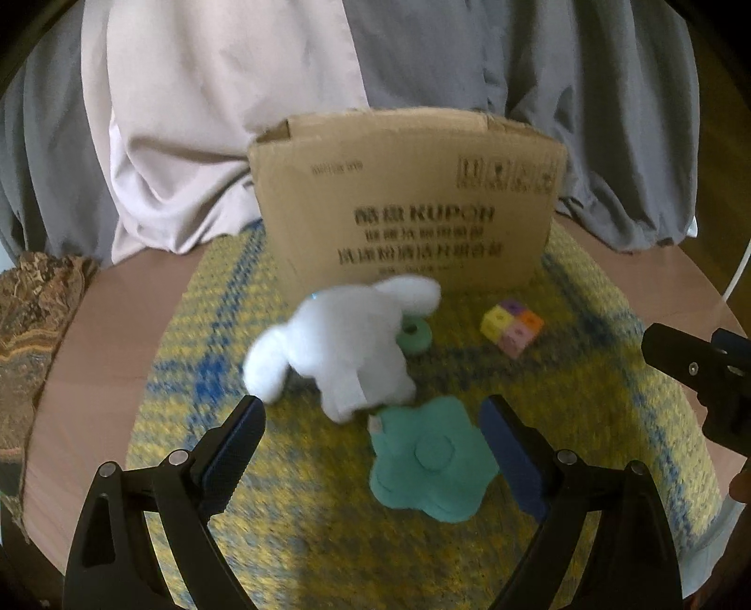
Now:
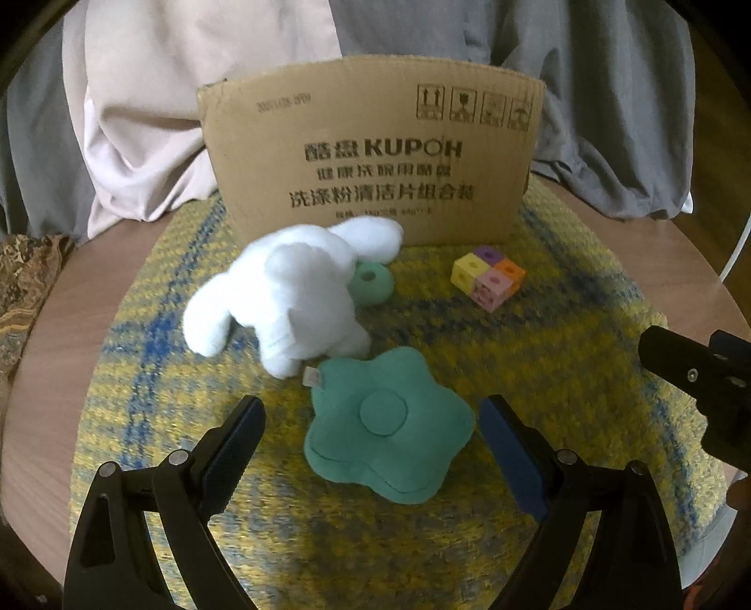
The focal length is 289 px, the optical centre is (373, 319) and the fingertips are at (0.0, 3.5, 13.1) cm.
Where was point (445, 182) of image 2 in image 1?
[477, 242]
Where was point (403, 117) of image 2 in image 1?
[445, 186]
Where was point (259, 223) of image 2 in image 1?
[309, 277]
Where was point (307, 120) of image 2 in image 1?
[358, 186]
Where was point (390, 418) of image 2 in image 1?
[440, 456]
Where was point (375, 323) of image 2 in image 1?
[418, 372]
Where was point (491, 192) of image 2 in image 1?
[517, 249]
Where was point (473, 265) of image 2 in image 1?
[500, 318]
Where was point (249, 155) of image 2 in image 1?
[302, 215]
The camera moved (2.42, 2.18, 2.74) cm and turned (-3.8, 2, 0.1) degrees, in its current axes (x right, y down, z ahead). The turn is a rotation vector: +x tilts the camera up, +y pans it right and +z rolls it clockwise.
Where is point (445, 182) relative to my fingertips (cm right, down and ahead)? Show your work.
In image 1: (477, 242)
Lens distortion: too large to triangulate
Estimated depth ≈ 18.4 cm
Right of the camera ≈ 5.1 cm
Down from the camera ≈ -9.6 cm
From the fingertips = (right, down, depth) - fingertips = (5.1, -9.6, 18.4) - (0.0, 3.5, 13.1) = (5.1, -13.1, 5.3) cm
If I closed now, would that point be between the fingertips? no
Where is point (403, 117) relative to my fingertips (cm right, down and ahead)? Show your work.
In image 1: (445, 186)
Lens distortion: too large to triangulate
Estimated depth ≈ 14.5 cm
Right of the camera ≈ 1.9 cm
Down from the camera ≈ -12.3 cm
From the fingertips = (right, down, depth) - fingertips = (1.9, -12.3, 14.5) - (0.0, 3.5, 13.1) = (1.9, -15.8, 1.4) cm
If I closed now, would that point be between the fingertips? no
